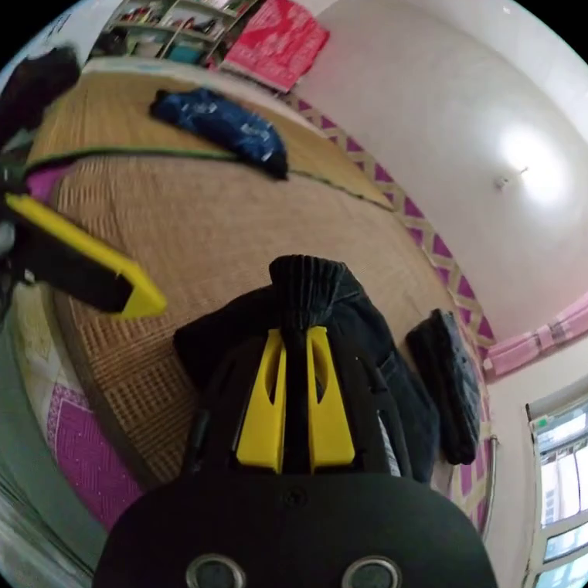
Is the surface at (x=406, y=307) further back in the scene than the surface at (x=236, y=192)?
yes
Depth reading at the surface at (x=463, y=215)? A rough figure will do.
1447 mm
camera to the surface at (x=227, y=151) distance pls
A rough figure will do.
438 mm
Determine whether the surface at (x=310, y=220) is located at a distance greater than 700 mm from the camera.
no
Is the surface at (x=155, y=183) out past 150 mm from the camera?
yes
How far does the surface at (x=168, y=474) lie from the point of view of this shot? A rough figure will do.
123 mm
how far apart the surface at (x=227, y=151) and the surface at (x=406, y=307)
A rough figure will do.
641 mm
